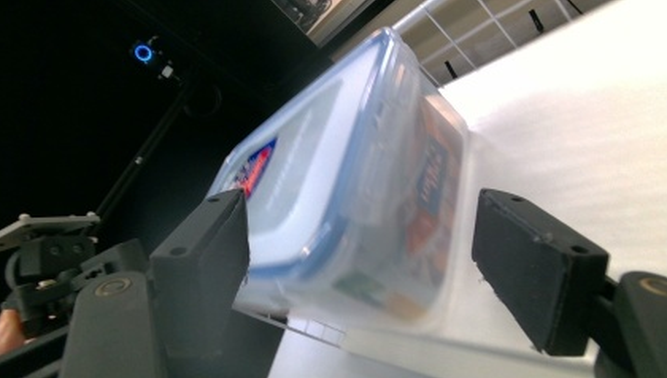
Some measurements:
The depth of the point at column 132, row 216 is 118.4 cm.
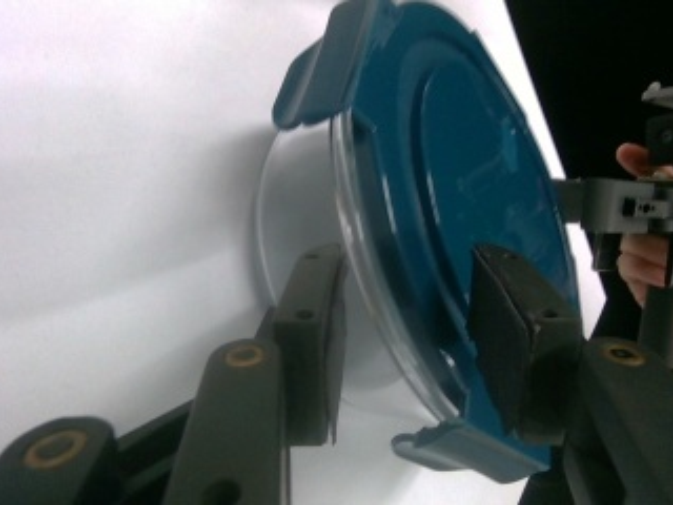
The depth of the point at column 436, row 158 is 12.8 cm.
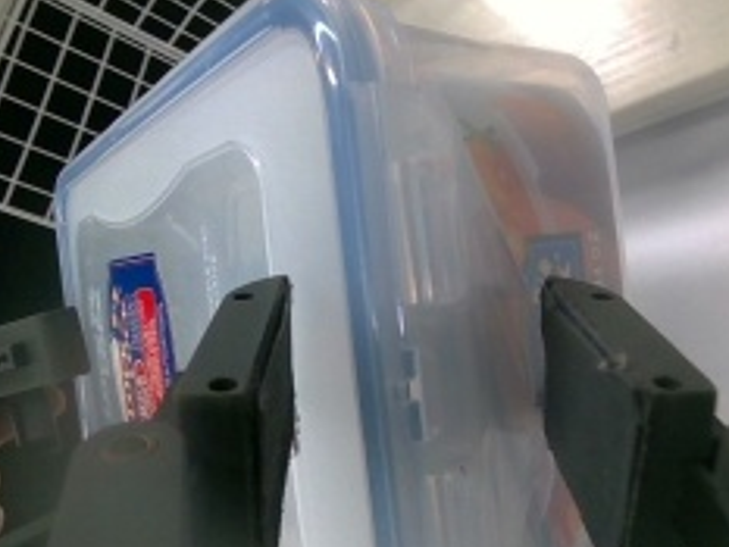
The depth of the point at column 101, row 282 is 23.6 cm.
